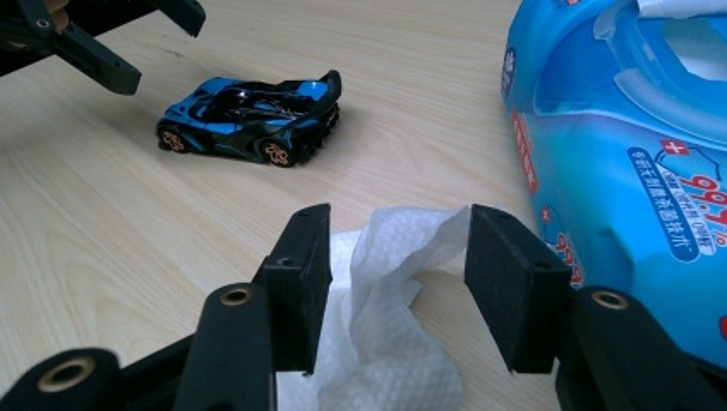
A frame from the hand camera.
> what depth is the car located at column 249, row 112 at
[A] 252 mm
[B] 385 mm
A
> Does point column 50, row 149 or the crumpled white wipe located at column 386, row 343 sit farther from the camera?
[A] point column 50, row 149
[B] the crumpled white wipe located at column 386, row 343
A
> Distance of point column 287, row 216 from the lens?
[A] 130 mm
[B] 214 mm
B
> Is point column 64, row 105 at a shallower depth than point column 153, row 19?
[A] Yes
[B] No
A
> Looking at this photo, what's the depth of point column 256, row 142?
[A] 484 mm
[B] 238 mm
B
